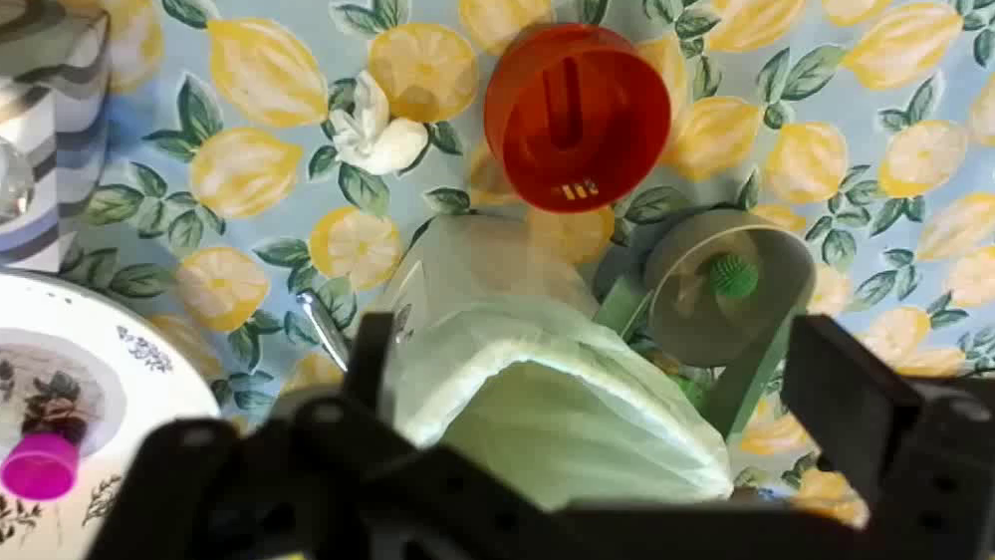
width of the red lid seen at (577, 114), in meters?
Approx. 0.122 m
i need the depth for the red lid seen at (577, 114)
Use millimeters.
Approx. 546 mm
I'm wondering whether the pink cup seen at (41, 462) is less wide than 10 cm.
Yes
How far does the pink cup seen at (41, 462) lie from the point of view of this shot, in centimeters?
Approx. 60.9 cm
